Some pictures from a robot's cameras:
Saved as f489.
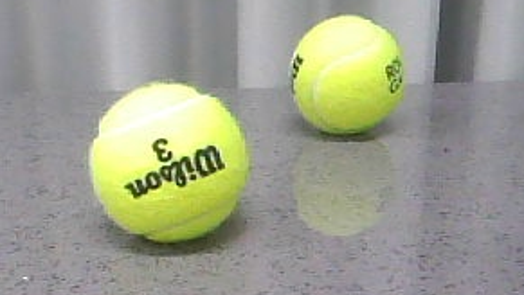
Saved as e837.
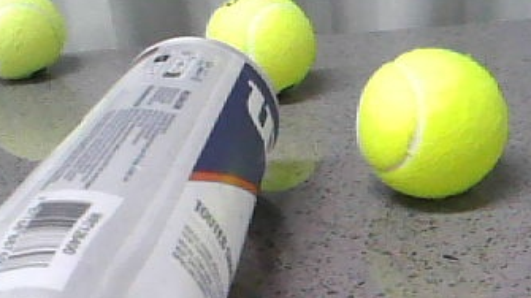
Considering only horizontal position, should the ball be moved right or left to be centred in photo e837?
left

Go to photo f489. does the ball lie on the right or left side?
left

